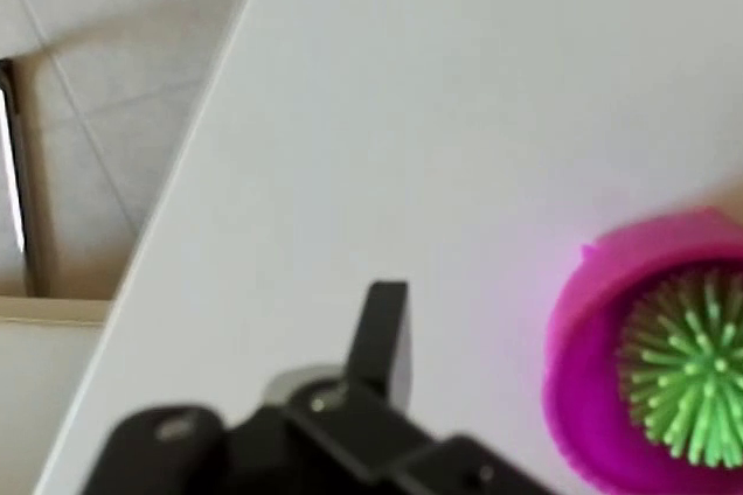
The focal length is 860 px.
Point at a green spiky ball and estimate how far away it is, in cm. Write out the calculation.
Pixel: (721, 364)
Opposite edges: (719, 269), (719, 466)
Span in pixels = 466 − 269 = 197 px
True span ≈ 3.8 cm
Depth = focal length × true span ÷ span in pixels = 860 × 3.8 ÷ 197 = 16.6 cm
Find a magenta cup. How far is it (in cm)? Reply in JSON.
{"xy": [664, 245], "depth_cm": 15.6}
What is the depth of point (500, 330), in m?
0.187
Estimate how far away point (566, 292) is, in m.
0.176
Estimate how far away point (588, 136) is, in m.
0.169
